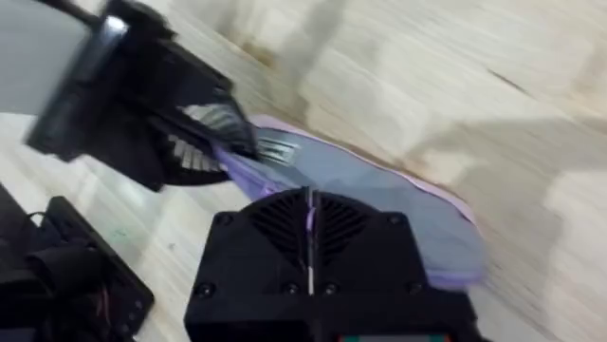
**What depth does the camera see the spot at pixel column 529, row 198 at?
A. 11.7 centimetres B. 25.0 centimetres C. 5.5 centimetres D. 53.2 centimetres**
B

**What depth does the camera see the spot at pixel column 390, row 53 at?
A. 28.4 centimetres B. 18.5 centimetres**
A

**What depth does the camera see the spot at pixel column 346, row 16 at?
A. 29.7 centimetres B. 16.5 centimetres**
A

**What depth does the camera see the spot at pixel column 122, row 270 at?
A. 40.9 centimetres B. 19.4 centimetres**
A

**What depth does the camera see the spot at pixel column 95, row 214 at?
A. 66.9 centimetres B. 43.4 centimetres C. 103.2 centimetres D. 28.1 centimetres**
B

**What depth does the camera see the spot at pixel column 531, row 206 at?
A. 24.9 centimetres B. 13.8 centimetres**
A

